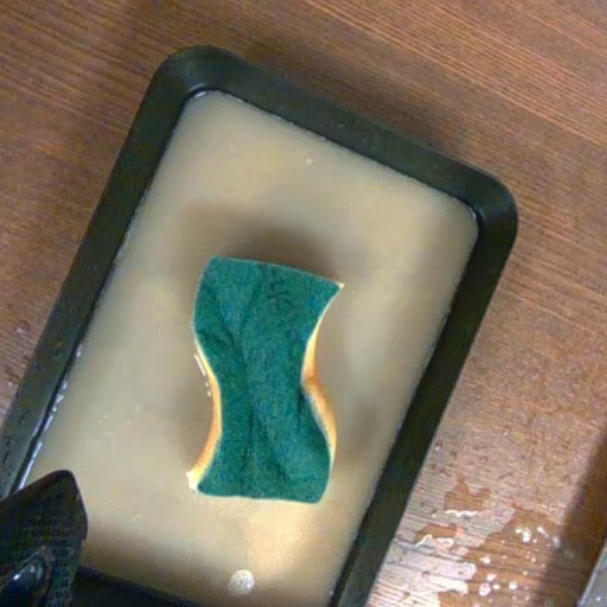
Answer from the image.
Which side of the fingers is the green sponge @ (260, 300) on, and how far over? Report lengths in centimetres. Left: 4.7cm
Does the small black tray @ (204, 68) lie closer than 10cm to the tips of the claw? No
What forward distance along the gripper's axis separates the fingertips from the green sponge @ (260, 300)? Report lengths in centimetres. 16.8cm
